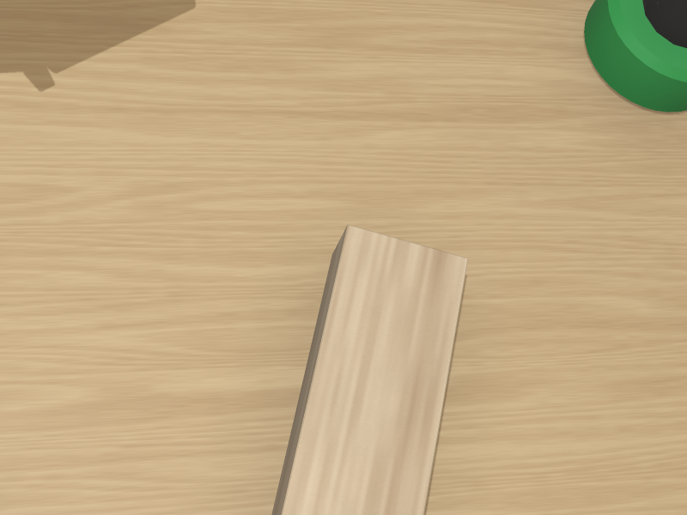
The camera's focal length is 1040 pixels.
<question>How much is the distance from pixel <191, 66> to pixel <219, 239> in cm? Round it.</question>
<answer>Straight line: 8 cm.</answer>
<question>What's the range from the camera to pixel <18, 447> in cm? Round it.</question>
<answer>Estimated at 39 cm.</answer>
<question>From where this photo was taken, how far away is pixel <372, 347> in cm? Round it.</question>
<answer>It's roughly 40 cm from the lens.</answer>
<question>Estimate the distance that separates pixel <18, 447> and pixel <372, 347>. (in cm) Round it.</question>
<answer>Around 14 cm, point to point.</answer>
<question>Guess how far pixel <321, 433> is from the lens. (in cm) Round it.</question>
<answer>The camera is 38 cm from pixel <321, 433>.</answer>
<question>Which is closer: pixel <361, 132>, pixel <401, 470>?</question>
<answer>The closer one is pixel <401, 470>.</answer>
<question>What depth does the camera see pixel <219, 239> at in cm? Round it.</question>
<answer>I'd say 44 cm.</answer>
